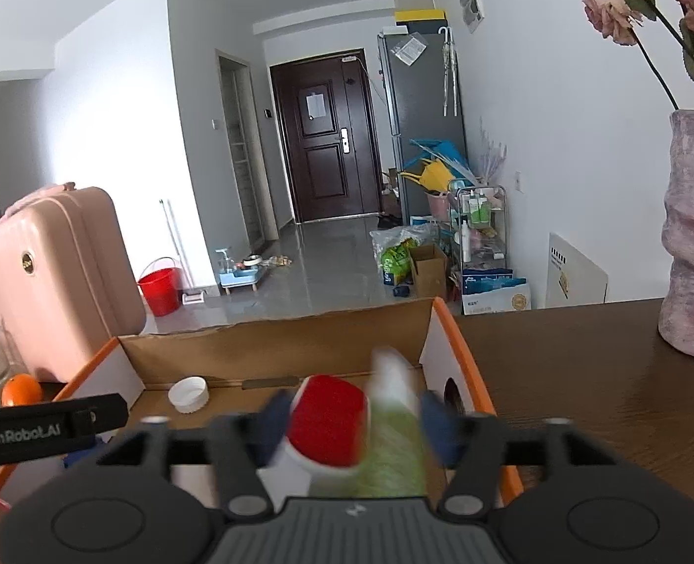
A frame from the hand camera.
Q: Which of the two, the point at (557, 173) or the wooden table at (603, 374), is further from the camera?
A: The point at (557, 173) sits farther back.
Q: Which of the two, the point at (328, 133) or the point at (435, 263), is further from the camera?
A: The point at (328, 133) sits farther back.
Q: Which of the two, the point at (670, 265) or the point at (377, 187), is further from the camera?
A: The point at (377, 187) sits farther back.
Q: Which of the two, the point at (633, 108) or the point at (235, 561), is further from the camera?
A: The point at (633, 108) sits farther back.
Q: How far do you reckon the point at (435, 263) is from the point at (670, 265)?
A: approx 150.0 centimetres
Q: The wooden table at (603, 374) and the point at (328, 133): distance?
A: Roughly 445.6 centimetres in a straight line.
